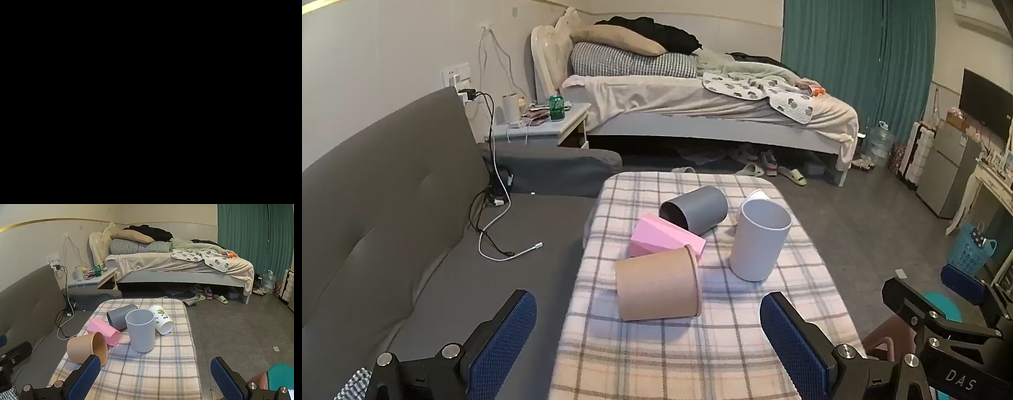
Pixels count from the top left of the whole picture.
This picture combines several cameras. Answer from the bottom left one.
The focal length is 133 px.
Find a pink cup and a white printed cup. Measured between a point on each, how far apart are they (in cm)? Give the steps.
Pink cup: pixel (104, 332), depth ≈ 35.9 cm
White printed cup: pixel (162, 319), depth ≈ 39.7 cm
Offset in the image plane ≈ 17.1 cm
Depth offset = 39.7 − 35.9 = 3.8 cm
Distance = √(offset in the image plane² + depth offset²) = √(17.1² + 3.8²) = 17.5 cm
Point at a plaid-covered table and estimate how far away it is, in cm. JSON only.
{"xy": [145, 388], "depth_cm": 26.7}
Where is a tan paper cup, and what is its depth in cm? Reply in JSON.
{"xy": [87, 348], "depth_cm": 27.4}
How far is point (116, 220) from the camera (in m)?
1.990
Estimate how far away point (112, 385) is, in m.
0.273
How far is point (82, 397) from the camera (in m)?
0.068
